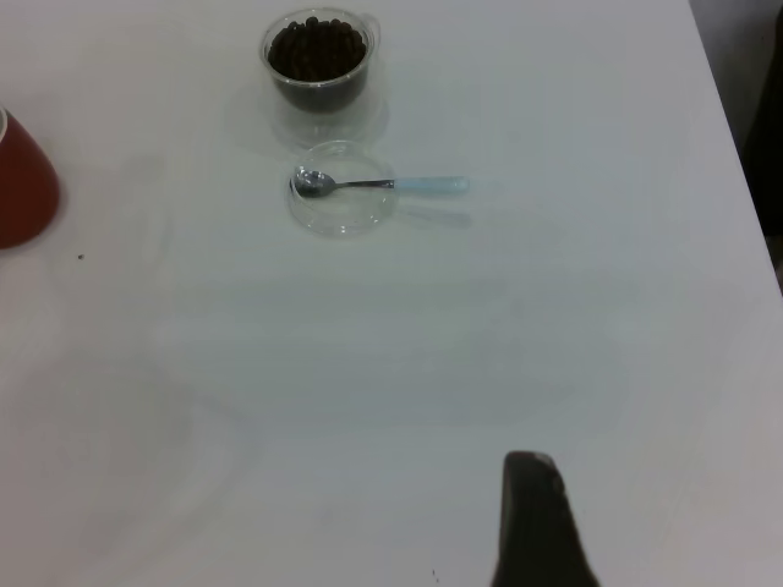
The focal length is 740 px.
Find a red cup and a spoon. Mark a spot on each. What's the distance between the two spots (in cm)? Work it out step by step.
Red cup: at (28, 177), depth ≈ 54.1 cm
Spoon: at (313, 184), depth ≈ 59.4 cm
Offset in the image plane ≈ 20.0 cm
Depth offset = 59.4 − 54.1 = 5.3 cm
Total distance = √(offset in the image plane² + depth offset²) = √(20.0² + 5.3²) = 20.7 cm
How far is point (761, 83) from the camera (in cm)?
91.9
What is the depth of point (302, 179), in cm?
59.5
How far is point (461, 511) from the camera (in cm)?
46.0
